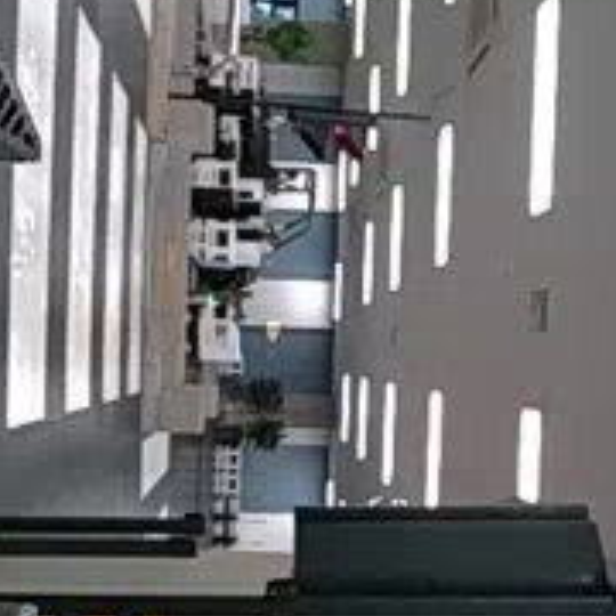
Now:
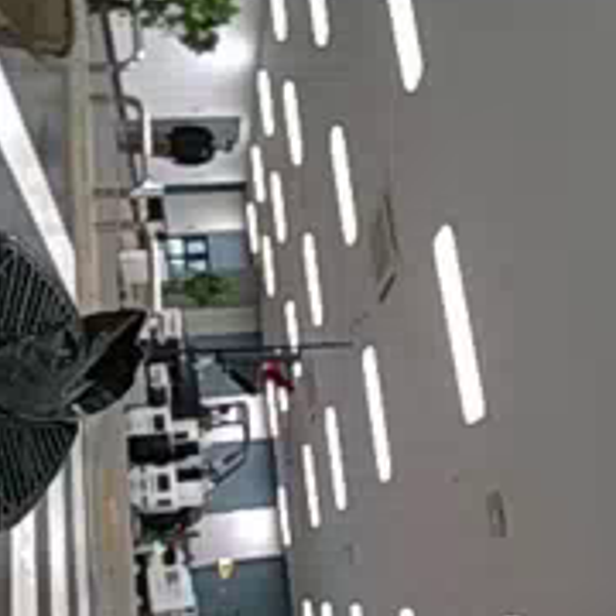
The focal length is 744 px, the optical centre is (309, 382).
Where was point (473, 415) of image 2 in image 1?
[538, 208]
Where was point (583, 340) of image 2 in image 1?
out of view
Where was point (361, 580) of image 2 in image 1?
[400, 360]
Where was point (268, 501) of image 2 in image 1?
[325, 274]
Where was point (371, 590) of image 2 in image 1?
[408, 370]
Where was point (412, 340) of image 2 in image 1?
[493, 120]
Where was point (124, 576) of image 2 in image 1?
[176, 321]
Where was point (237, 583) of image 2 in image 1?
[284, 349]
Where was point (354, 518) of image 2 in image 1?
[404, 300]
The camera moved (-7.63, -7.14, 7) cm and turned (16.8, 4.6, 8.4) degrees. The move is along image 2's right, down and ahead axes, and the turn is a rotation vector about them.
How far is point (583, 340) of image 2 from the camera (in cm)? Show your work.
In image 1: out of view, so can't triangulate
Depth by eye ≈ 316.8 cm
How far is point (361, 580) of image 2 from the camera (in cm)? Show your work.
In image 1: (400, 360)
Lens distortion: small
With the camera's turn undone = (400, 360) rotated by (-16.8, -4.6, -8.4) degrees = (354, 572)
Parallax in y = 572 − 580 = -8 px, too small to triangulate
Depth by eye ≈ 800.6 cm
